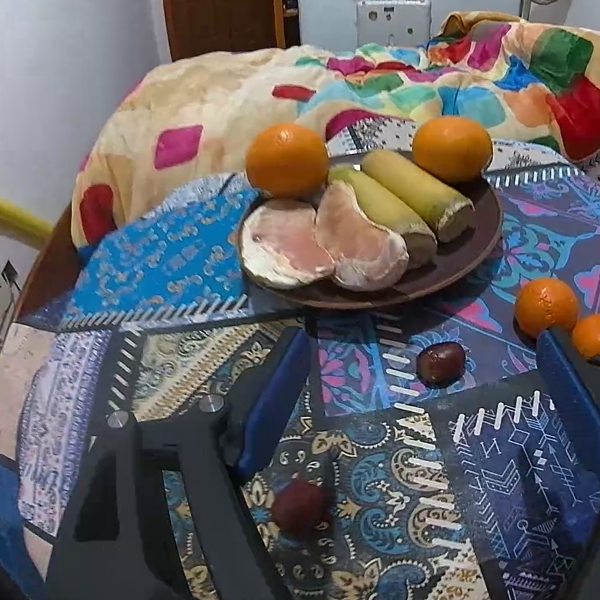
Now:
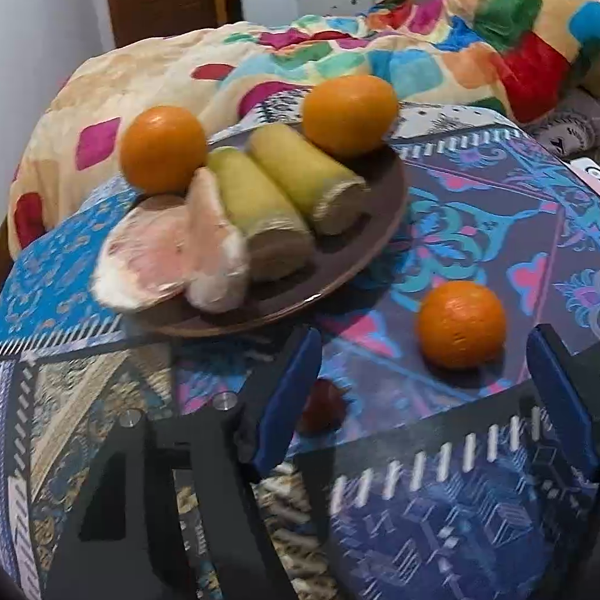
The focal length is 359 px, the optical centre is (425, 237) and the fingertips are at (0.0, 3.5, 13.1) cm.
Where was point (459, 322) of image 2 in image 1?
[550, 302]
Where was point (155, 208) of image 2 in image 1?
[282, 209]
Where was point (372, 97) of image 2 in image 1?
[475, 138]
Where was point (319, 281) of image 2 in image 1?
[441, 274]
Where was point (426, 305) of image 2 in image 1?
[525, 292]
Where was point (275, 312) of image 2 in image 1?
[415, 292]
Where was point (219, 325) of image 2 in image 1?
[367, 300]
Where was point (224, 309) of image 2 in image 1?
[381, 286]
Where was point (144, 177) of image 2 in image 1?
[273, 182]
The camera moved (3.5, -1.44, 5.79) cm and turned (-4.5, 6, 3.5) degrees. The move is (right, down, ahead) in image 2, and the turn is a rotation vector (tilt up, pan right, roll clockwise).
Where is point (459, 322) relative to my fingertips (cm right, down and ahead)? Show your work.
Same point in image 1: (550, 302)
Lens distortion: small
With the camera's turn undone = (550, 302) rotated by (4.5, -6, -3.5) degrees = (511, 265)
Disparity in y = 265 - 322 = -57 px
Pixels from centre = 265 - 237 = 28 px
Depth = (focal length * move down - pixels from centre * move ahead) / disparity = (359 * (-1.44) - 28 * 5.79) / (-57) = (-516.96 - 162.12) / (-57) = -679.08 / (-57) = 11.9 cm
Right of the camera = (x - centre x) * depth / focal length = (459 - 425) * 11.9 / 359 = 1.1 cm
Down from the camera = (y - centre y) * depth / focal length = (322 - 237) * 11.9 / 359 = 2.8 cm
Offset = (right, down, depth) - fingertips = (1.1, 2.8, 11.9) - (0.0, 3.5, 13.1) = (1.1, -0.7, -1.2) cm
Between the fingers? yes
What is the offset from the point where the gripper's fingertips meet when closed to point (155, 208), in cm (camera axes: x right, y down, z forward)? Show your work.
Same point in image 1: (282, 209)
Lens distortion: too large to triangulate
Depth by eye ~ 17.1 cm
Right of the camera ~ -16.3 cm
Down from the camera ~ -1.8 cm
Offset = (right, down, depth) - fingertips = (-16.3, -1.8, 17.1) - (0.0, 3.5, 13.1) = (-16.3, -5.3, 4.0) cm
Between the fingers? no
